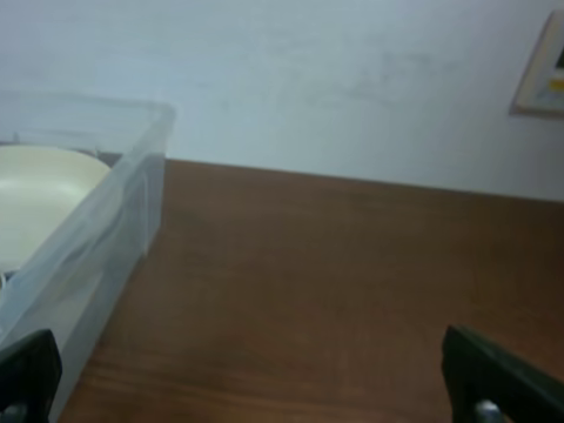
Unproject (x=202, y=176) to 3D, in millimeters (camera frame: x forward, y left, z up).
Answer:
(573, 122, 53)

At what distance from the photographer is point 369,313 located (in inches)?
14.30

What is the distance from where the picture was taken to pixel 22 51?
1.756 ft

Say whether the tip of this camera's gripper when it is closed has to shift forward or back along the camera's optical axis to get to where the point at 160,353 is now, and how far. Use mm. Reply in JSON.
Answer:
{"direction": "forward", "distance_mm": 195}

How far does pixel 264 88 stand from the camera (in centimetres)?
56.7

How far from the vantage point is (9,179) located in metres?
0.370

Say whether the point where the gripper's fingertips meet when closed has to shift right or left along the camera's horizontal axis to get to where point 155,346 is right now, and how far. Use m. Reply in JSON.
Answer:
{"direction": "left", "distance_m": 0.090}

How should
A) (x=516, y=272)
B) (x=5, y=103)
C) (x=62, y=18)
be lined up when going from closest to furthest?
(x=5, y=103) → (x=516, y=272) → (x=62, y=18)

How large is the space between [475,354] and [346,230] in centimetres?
40.2

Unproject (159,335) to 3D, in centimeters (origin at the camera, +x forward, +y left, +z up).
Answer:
(30.4, 10.1, -10.2)

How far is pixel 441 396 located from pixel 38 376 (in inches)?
11.56

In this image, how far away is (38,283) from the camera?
0.525 feet

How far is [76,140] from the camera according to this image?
39.2 centimetres

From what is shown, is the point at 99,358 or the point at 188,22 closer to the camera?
the point at 99,358

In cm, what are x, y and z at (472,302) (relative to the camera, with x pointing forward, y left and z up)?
(39.7, -18.7, -9.0)

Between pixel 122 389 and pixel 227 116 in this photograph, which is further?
pixel 227 116

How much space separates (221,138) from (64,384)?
0.437m

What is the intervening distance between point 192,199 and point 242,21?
255 mm

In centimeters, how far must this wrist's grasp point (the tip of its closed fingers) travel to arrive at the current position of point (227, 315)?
24.9

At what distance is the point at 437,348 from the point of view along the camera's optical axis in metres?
0.338

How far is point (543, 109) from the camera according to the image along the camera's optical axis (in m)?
0.571

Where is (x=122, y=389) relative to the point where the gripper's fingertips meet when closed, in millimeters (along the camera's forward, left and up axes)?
(163, 102, -91)

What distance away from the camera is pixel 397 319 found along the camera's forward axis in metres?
0.361

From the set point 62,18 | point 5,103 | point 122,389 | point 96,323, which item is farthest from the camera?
point 62,18

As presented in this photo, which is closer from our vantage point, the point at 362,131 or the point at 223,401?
the point at 223,401

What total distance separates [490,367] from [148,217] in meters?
0.348

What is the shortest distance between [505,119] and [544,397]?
1.991ft
